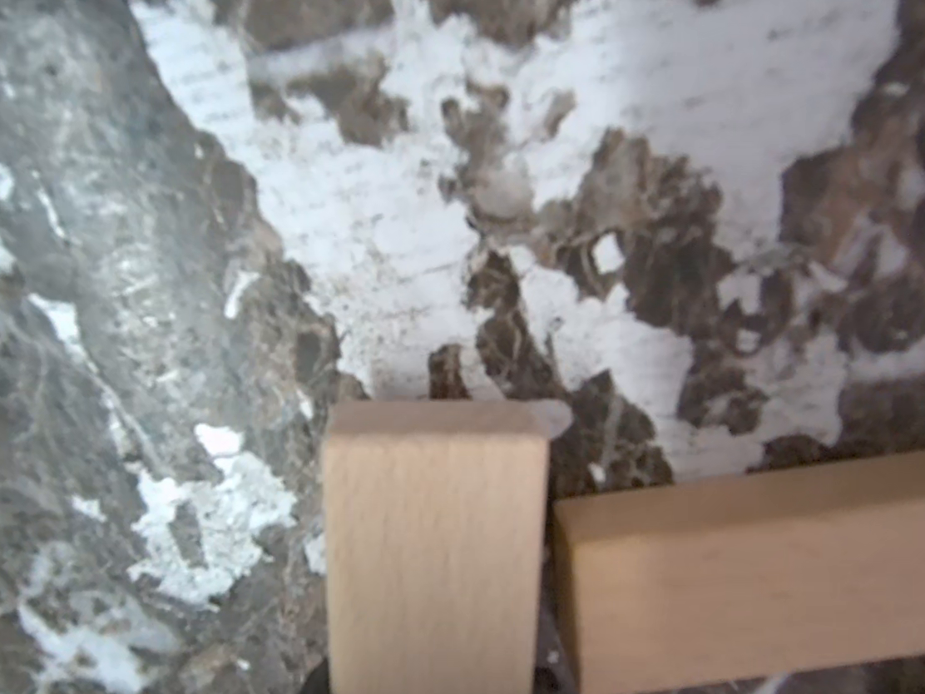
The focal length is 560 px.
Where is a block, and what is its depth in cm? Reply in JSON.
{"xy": [818, 566], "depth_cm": 8.9}
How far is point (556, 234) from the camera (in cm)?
8.5
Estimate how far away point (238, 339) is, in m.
0.088
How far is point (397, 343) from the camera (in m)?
0.090
